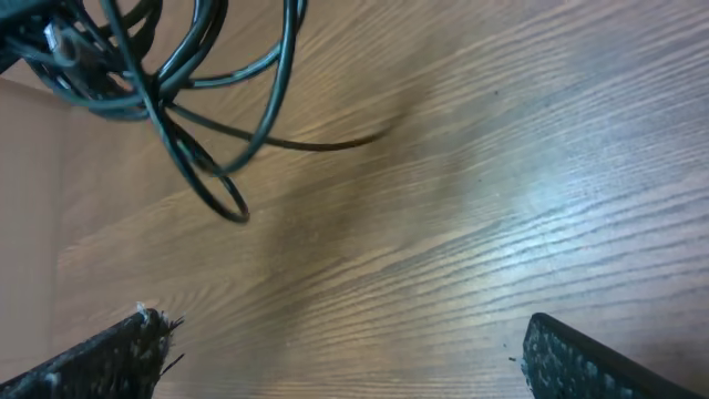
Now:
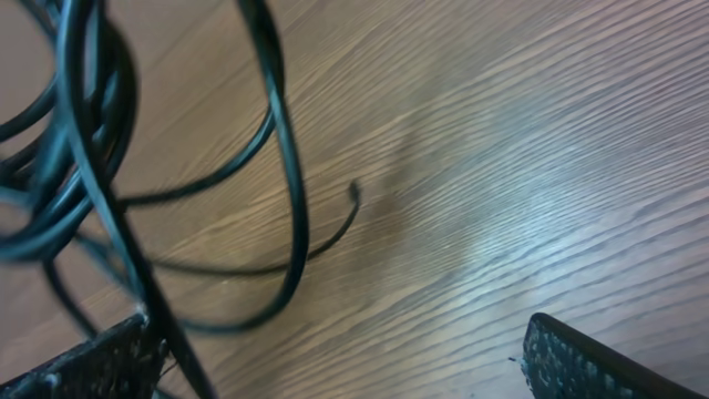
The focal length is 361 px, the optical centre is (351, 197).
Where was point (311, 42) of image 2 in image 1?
out of view
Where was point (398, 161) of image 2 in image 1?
[454, 99]
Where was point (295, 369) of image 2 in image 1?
[324, 300]
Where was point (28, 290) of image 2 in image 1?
[79, 203]
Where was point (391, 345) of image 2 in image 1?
[424, 288]
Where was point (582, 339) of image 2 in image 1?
on the gripper
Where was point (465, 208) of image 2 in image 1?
[524, 156]
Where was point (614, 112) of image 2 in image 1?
out of view
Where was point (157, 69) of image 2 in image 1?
out of view
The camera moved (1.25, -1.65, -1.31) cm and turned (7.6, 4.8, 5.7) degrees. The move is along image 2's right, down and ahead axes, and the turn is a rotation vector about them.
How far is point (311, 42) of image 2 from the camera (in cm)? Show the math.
Same point in image 1: out of view, so can't triangulate
Estimated depth ≈ 46.4 cm
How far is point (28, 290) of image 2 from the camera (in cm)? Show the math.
Same point in image 1: (79, 203)
Lens distortion: small
With the camera's turn undone = (79, 203) rotated by (-7.6, -4.8, -5.7) degrees = (28, 285)
Shift in y = 285 - 290 = -5 px, too small to triangulate
Estimated depth ≈ 76.6 cm
